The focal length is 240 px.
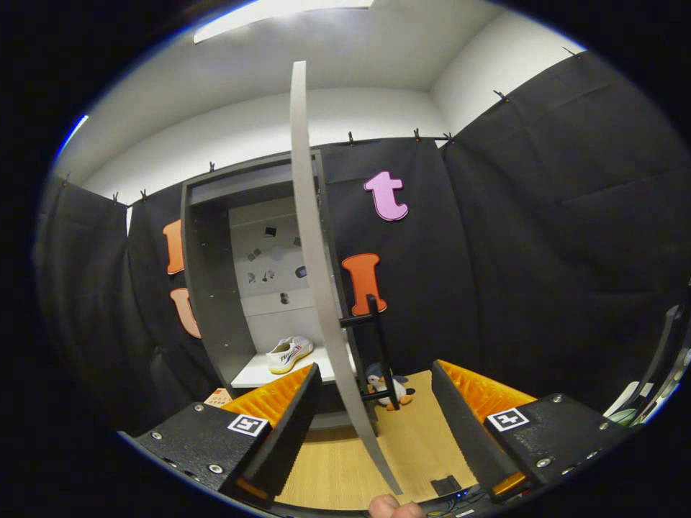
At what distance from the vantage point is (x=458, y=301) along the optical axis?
953 mm

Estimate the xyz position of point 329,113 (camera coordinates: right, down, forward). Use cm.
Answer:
(-15.7, -118.6, 137.2)

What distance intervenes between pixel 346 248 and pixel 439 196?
52.0 centimetres

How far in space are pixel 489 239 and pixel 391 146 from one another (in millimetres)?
701

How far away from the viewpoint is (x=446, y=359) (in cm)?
92.3

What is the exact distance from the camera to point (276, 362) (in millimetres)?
567

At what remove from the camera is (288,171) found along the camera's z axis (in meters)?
0.528

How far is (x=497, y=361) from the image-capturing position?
84.3 centimetres

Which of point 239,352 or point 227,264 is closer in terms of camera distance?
point 239,352

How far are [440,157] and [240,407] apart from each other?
1.285m

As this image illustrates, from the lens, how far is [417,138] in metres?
1.052

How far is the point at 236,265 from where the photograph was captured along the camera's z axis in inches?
30.10

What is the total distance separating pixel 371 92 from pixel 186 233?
71.23 inches

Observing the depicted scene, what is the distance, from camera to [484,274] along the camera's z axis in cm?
93.4

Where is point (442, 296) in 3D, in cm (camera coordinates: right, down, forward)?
(42.1, 18.9, 95.7)

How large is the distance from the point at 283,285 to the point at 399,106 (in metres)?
1.677

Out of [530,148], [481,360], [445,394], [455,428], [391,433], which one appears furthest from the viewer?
[481,360]

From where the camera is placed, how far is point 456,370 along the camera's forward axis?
4.57 inches

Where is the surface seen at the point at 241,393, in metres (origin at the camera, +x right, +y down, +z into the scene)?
(-0.300, 0.407, 0.496)

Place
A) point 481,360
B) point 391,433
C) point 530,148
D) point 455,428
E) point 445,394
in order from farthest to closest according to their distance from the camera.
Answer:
point 481,360 > point 530,148 > point 391,433 > point 445,394 > point 455,428

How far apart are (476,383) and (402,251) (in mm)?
911

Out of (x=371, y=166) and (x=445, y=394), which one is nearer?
(x=445, y=394)

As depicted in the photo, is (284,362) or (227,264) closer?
(284,362)
